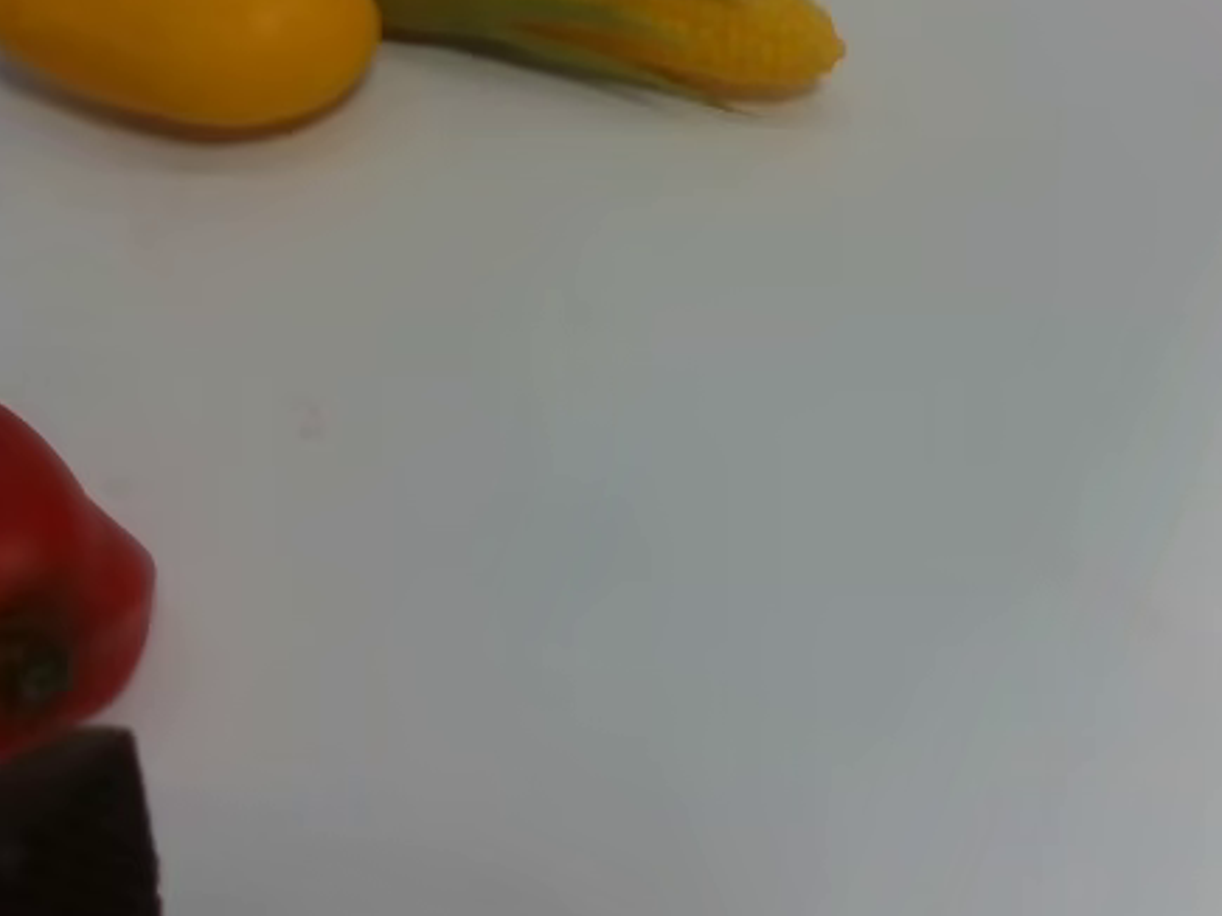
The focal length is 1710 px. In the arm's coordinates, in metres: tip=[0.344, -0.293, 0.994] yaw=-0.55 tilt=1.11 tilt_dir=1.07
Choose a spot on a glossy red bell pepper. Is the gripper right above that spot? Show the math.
Glossy red bell pepper: at (40, 583)
Where the gripper would land: below the image
Error right in the image ≈ -0.172 m
Error up in the image ≈ 0.151 m
Image right, in the arm's axes = (cos(yaw), sin(yaw)) = (cos(-0.55), sin(-0.55)) = (0.853, -0.523)
Image up, in the arm's axes = (-sin(yaw), cos(yaw)) = (0.523, 0.853)
Move = error right × image right + error up × image up = -0.172 × (0.853, -0.523) + 0.151 × (0.523, 0.853) = (-0.068, 0.219) m
Target = tip + move = (0.344, -0.293) + (-0.068, 0.219) = (0.276, -0.074) m
Length of the move = √((-0.068)² + 0.219²) = 0.229 m
Lined up (within 0.02 m)? 0.229 ≥ 0.02, so no
